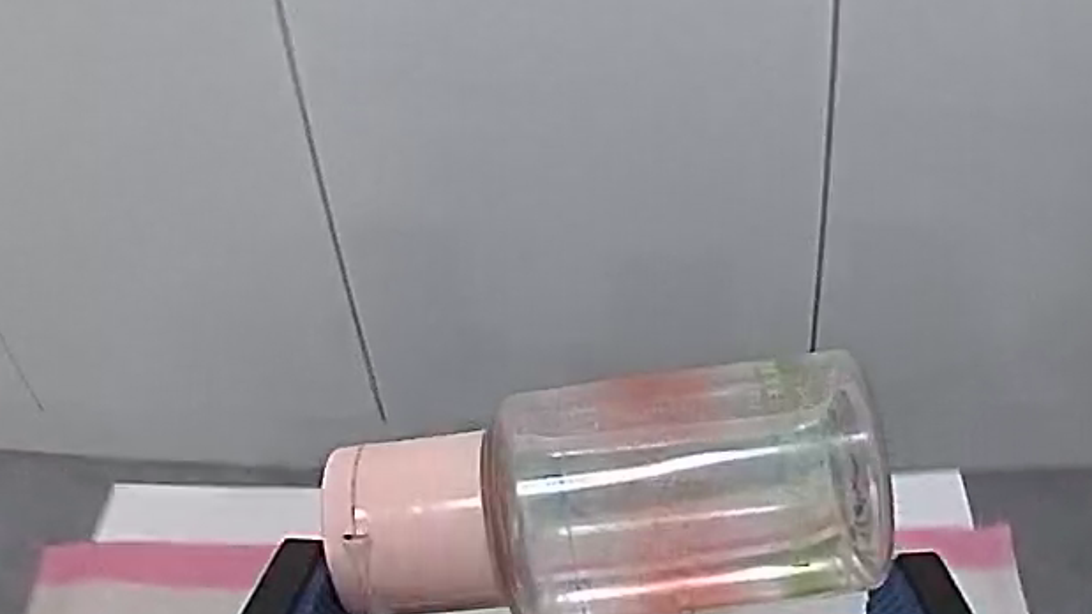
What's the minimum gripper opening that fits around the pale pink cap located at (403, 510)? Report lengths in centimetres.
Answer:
1.8 centimeters
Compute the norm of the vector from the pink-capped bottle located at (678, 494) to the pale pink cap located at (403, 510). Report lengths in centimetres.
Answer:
3.0 centimeters
